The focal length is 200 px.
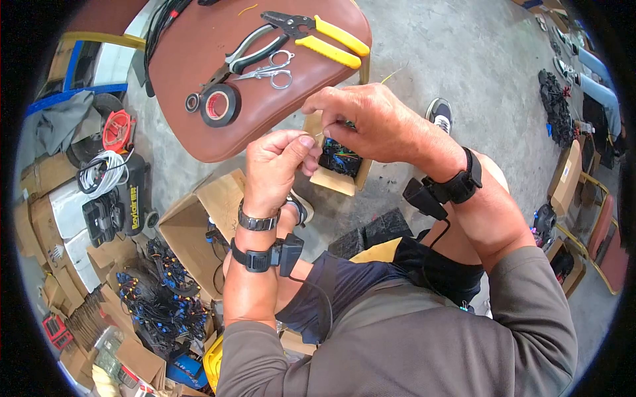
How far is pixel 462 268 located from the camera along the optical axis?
33.1cm

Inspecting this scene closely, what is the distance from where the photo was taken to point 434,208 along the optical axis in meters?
0.242

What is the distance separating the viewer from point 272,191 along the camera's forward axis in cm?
24.0

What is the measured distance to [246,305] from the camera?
10.96 inches

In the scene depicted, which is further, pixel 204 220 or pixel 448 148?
pixel 204 220

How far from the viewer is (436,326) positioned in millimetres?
181

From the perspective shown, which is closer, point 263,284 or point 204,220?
point 263,284

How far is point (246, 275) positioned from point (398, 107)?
299 millimetres

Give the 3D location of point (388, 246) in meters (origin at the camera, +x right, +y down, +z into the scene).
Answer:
(0.178, 0.124, 0.531)

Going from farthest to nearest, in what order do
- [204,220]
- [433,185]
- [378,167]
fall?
[204,220] > [378,167] > [433,185]

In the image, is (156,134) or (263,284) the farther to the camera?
(156,134)

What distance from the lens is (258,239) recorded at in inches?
10.34

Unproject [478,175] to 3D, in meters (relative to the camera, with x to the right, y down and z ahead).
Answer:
(0.179, -0.031, 0.183)

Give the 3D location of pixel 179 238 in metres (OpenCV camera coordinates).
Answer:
(-0.607, 0.155, 0.691)

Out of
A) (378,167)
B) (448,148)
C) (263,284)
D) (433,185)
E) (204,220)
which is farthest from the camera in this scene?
(204,220)

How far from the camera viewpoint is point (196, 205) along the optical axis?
0.799 metres

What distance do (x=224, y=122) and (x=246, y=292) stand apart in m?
0.259

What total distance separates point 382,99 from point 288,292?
36.9 centimetres

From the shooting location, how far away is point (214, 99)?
0.255 metres

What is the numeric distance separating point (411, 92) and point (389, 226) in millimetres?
493

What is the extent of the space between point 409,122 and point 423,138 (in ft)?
0.072

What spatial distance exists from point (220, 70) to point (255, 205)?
212 millimetres

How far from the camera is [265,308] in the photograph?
294 mm
